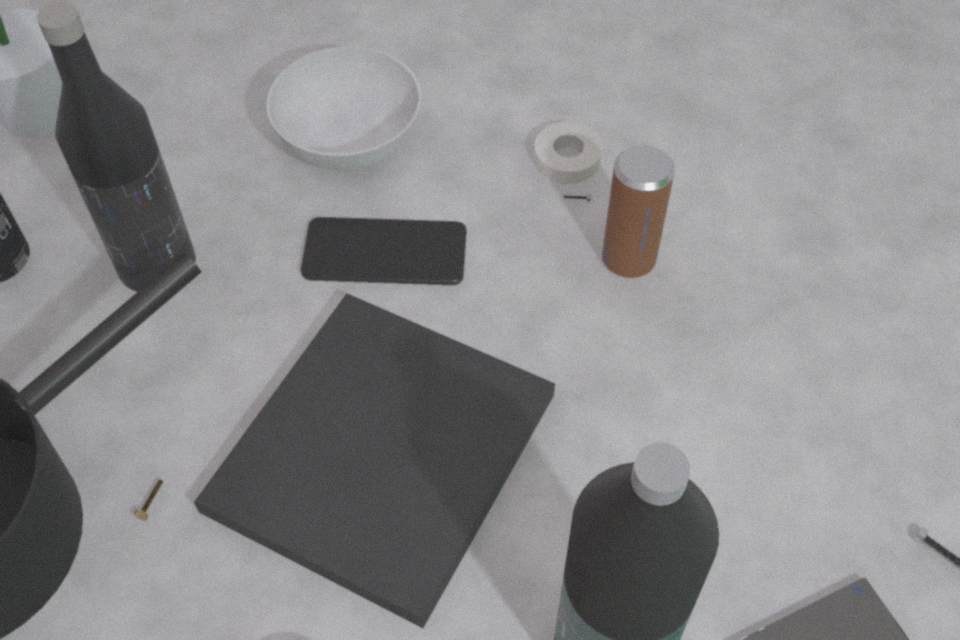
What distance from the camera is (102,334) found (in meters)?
0.867

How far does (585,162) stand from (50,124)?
0.561m

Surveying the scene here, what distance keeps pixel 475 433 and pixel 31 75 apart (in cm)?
57.5

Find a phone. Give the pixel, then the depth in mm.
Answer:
(384,251), 1066 mm

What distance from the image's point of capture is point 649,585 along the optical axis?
62.9cm

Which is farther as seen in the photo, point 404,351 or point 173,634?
point 404,351

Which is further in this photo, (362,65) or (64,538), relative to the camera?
(362,65)

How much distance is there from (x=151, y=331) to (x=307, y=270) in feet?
0.507

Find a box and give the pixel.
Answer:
(379, 456)

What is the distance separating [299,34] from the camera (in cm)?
125.7

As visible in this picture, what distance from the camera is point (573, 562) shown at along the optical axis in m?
0.669

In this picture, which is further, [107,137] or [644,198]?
[644,198]

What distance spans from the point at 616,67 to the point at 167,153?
0.494m

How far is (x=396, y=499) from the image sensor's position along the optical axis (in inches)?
35.44

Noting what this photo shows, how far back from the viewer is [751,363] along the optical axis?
1.000 m

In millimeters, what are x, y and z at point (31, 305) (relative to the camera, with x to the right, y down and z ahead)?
(-423, -14, 1041)

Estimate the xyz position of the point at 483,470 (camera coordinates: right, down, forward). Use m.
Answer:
(0.003, 0.125, 0.915)

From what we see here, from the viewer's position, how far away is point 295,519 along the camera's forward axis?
35.07 inches

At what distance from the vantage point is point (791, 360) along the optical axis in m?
1.001
